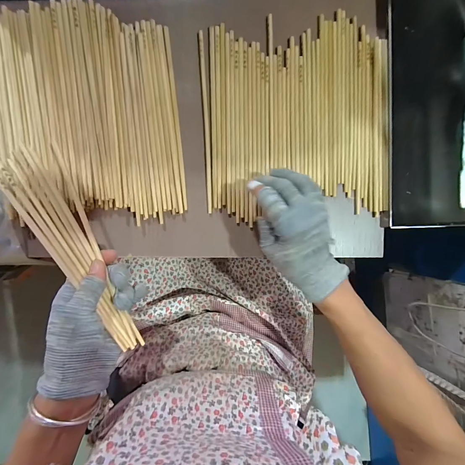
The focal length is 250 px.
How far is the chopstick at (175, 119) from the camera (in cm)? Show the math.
Edges: (166, 27), (184, 212)
True size ≈ 24.4 cm
Size in pixels = sqrt((184 - 166)^2 + (212 - 27)^2) = 186 px
Depth = focal length * true size / size in pixels = 250 * 24.4 / 186 = 32.8 cm
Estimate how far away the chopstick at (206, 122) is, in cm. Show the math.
Edges: (201, 30), (211, 213)
True size ≈ 24.5 cm
Size in pixels = sqrt((211 - 201)^2 + (213 - 30)^2) = 183 px
Depth = focal length * true size / size in pixels = 250 * 24.5 / 183 = 33.5 cm
